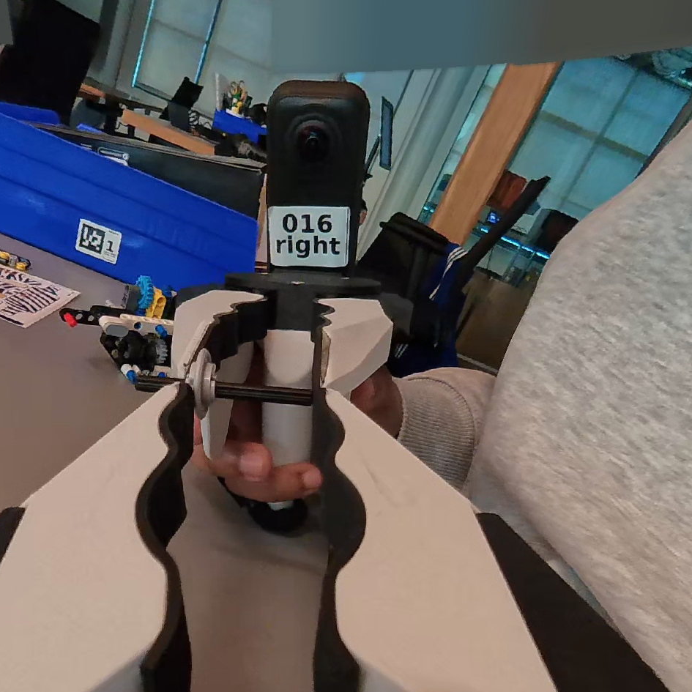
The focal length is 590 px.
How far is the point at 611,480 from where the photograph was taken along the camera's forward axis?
21.4 cm

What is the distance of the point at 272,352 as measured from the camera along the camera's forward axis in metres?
0.258

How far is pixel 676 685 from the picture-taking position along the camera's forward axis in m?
0.156

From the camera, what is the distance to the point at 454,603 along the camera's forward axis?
0.247ft

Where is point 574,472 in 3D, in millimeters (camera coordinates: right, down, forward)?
(80, 48, 221)

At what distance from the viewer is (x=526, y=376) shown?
276 millimetres

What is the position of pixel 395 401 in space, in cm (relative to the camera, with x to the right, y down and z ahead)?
(2.3, 3.3, 31.4)

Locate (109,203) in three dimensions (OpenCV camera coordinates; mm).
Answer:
(-219, -123, 539)

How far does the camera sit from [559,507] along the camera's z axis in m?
0.209

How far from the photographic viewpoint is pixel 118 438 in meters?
0.104

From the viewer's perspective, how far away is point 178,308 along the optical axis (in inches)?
8.71

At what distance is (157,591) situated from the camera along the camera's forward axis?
7.1 cm
